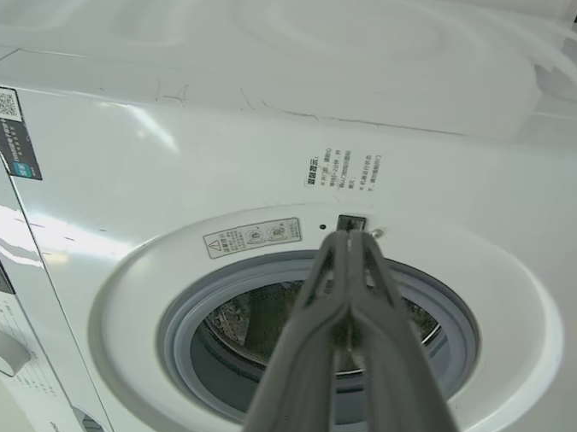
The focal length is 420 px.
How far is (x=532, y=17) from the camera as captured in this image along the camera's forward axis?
0.672m

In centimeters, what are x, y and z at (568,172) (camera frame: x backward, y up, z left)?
(-27.3, 3.1, -19.6)

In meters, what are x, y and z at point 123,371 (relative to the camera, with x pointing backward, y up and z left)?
(-0.496, -0.175, 0.184)

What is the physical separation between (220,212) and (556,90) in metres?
0.320

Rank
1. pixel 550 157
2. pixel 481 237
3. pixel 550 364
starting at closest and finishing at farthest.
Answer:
pixel 550 157 → pixel 481 237 → pixel 550 364

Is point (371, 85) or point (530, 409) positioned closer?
point (371, 85)

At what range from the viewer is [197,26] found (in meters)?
0.400

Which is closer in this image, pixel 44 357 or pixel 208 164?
pixel 208 164

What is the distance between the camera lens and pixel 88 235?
13.60 inches

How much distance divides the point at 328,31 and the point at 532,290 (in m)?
0.329

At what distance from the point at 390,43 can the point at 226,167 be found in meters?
0.243

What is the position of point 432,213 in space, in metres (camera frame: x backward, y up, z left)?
(-0.302, 0.003, -0.107)

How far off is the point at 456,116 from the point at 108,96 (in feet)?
0.747

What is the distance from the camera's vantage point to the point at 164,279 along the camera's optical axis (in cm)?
39.6

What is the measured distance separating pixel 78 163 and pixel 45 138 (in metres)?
0.024

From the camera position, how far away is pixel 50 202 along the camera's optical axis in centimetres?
33.0

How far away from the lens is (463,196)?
0.958 ft

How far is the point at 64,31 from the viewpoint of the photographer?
354 millimetres

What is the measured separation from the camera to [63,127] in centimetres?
28.9

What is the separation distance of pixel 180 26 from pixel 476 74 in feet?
0.897

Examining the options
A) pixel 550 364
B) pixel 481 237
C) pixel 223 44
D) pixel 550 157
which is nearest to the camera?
pixel 550 157

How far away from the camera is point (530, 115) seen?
0.302 m
